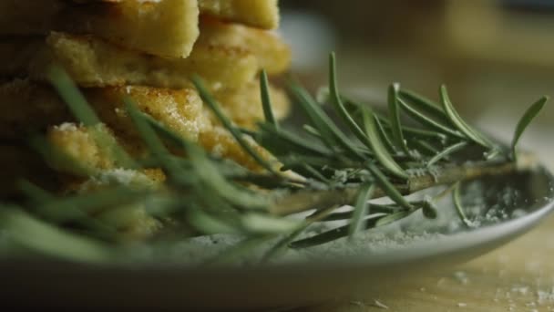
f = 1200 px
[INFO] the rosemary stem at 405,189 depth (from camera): 28.4 cm
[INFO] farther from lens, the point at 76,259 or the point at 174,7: the point at 174,7
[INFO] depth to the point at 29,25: 29.3 cm
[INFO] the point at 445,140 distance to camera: 30.5 cm
